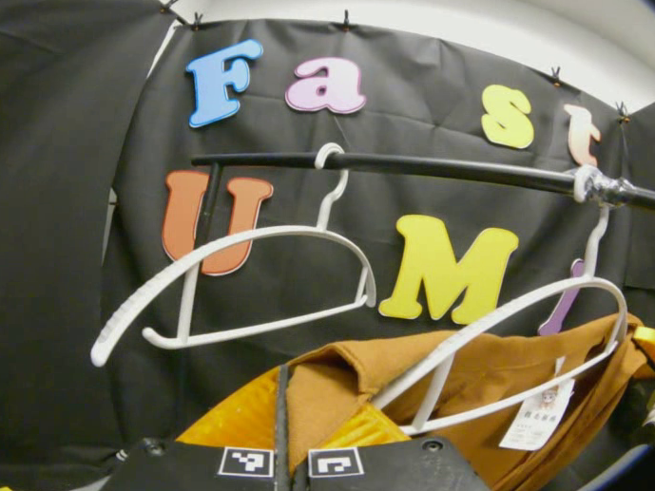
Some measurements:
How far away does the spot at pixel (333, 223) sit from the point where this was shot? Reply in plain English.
The distance from the camera to the spot at pixel (333, 223) is 71.8 centimeters.
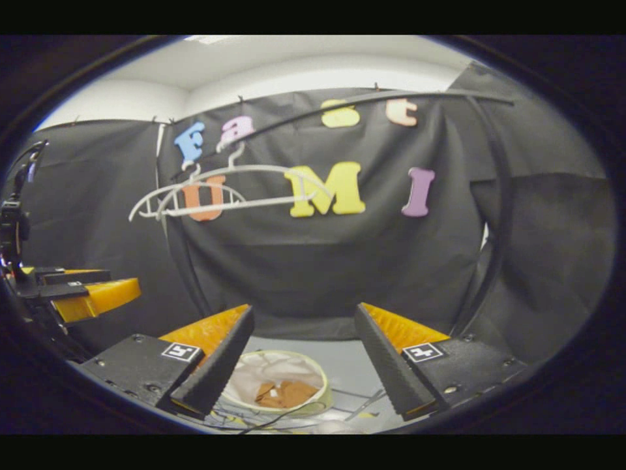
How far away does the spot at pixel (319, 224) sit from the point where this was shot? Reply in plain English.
The distance from the camera to the spot at pixel (319, 224) is 92.6 centimeters.
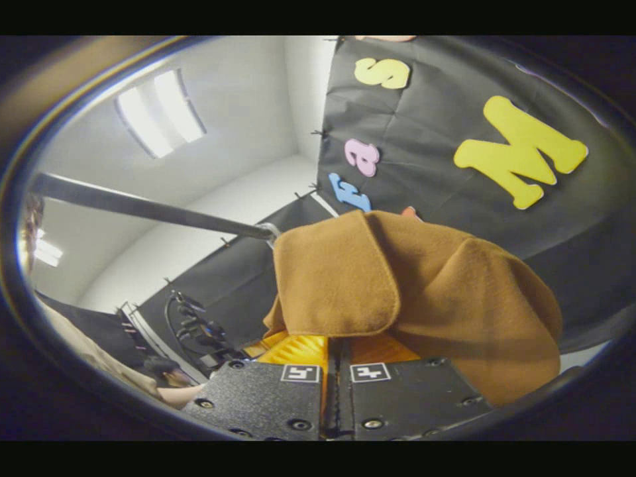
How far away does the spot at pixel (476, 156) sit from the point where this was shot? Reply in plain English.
The distance from the camera to the spot at pixel (476, 156) is 35.4 centimeters.
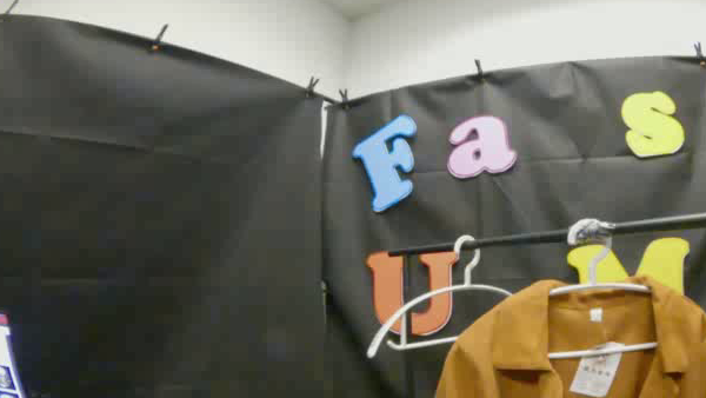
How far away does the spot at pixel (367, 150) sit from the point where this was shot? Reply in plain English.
The distance from the camera to the spot at pixel (367, 150) is 133.7 centimeters.
